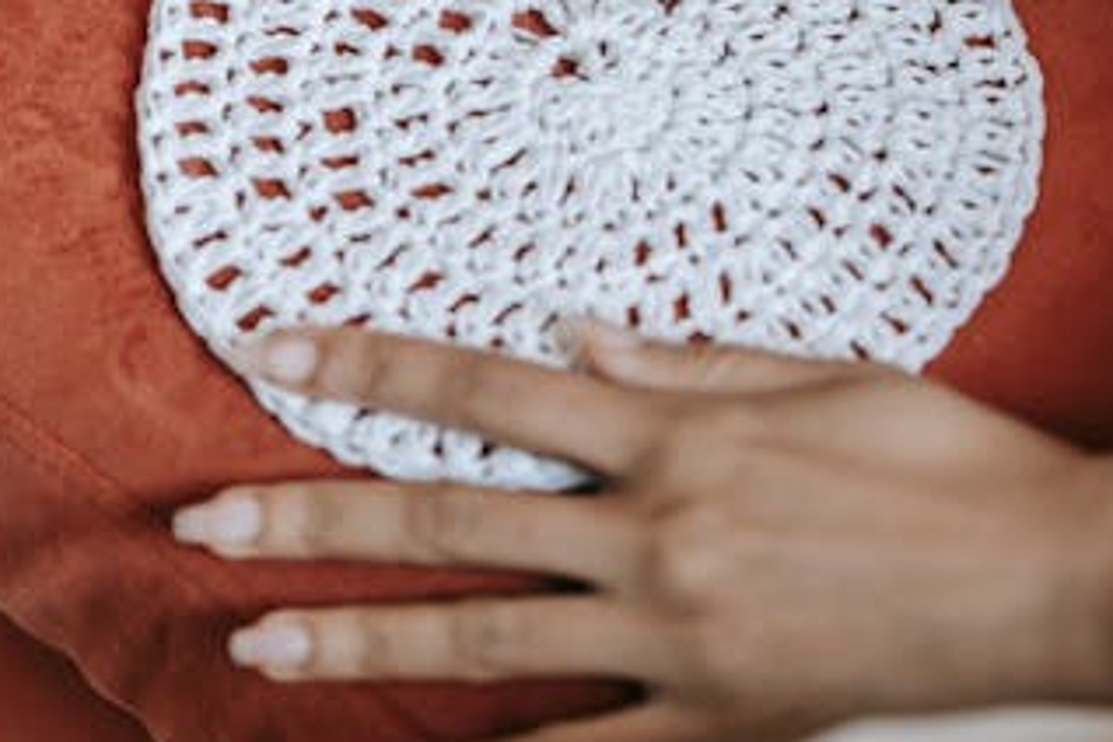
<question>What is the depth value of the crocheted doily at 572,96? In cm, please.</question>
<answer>About 83.0 centimeters.</answer>
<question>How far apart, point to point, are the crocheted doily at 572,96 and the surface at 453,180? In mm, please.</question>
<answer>Looks like 29 millimeters.</answer>
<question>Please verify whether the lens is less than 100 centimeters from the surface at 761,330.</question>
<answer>Yep.</answer>
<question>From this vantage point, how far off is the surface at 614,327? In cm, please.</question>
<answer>Depth: 80.1 centimeters.</answer>
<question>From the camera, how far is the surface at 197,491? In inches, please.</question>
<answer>It's 31.5 inches away.</answer>
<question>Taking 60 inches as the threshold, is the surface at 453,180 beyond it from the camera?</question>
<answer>Nope.</answer>
